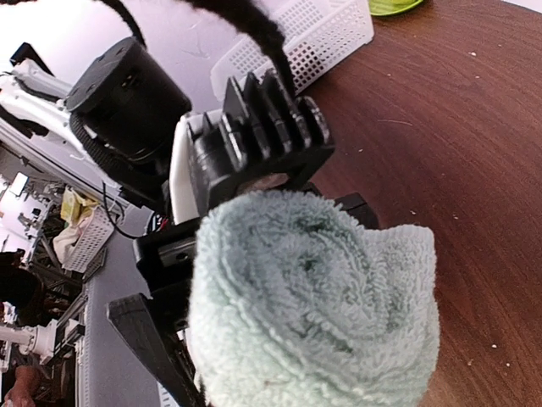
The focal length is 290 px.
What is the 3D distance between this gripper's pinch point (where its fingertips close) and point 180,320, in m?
0.076

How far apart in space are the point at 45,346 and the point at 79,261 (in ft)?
1.168

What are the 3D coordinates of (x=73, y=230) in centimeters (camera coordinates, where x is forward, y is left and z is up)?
(74.2, 62.9, -8.9)

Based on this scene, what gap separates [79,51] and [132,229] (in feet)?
1.557

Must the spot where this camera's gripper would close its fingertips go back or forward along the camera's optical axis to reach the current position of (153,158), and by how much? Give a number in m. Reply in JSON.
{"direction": "forward", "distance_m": 0.070}

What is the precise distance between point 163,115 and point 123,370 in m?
0.542

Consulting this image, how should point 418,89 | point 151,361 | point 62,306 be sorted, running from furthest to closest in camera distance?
point 62,306 > point 418,89 > point 151,361

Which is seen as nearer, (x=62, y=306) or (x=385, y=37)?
(x=385, y=37)

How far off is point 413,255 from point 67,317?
104.2 cm

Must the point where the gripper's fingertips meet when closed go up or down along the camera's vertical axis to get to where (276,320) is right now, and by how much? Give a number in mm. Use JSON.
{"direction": "up", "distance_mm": 30}

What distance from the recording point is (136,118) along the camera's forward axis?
0.448ft

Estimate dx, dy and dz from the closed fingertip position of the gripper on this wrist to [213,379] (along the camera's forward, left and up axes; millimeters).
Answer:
(-37, 15, 15)

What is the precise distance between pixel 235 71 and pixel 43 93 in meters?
0.485

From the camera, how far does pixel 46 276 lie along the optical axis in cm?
226.1

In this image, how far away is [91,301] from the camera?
0.691 meters

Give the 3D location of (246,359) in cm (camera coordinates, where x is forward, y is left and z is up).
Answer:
(5.3, 0.6, -3.3)

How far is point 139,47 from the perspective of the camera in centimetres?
12.5

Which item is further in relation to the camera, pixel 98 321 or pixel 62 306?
pixel 62 306

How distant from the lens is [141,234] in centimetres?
64.9

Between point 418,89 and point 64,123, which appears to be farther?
point 418,89

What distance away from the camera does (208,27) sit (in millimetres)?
570

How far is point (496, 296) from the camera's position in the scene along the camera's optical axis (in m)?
0.190

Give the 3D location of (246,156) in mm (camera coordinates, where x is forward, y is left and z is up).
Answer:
(61, 6, 10)

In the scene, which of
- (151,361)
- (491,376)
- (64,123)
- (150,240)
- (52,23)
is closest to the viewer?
(151,361)

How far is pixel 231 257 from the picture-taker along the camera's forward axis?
6.2 cm

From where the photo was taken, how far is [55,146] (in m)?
0.622

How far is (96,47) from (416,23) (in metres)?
0.672
